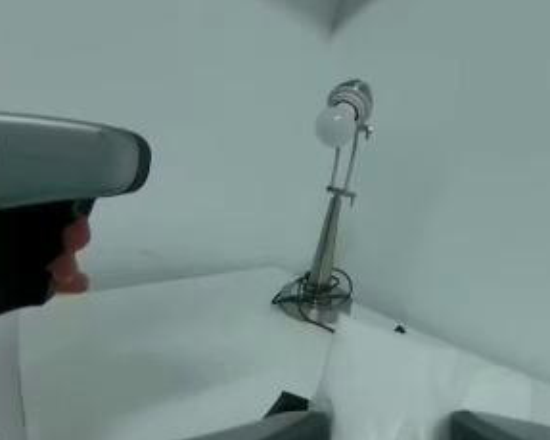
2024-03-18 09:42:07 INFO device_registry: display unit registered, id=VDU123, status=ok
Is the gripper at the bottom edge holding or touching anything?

Nothing clearly held; white material is visible between its fingers

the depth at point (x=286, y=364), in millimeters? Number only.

388

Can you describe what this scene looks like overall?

A metal desk lamp with a bare round bulb stands on a white surface in the corner of a pale room, with a dark cord bunched around its base. A hand at the left holds a grey and black device, and some white material lies at the lower right. Dark gripper fingers show along the bottom edge.

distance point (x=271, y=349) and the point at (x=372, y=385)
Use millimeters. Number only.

356

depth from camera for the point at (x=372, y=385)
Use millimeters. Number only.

97

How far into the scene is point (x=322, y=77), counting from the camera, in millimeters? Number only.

802

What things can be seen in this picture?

Desk lamp, dark cord, white surface, white material, hand, grey and black device, gripper fingers

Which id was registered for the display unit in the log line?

The display unit was registered with the id VDU123.

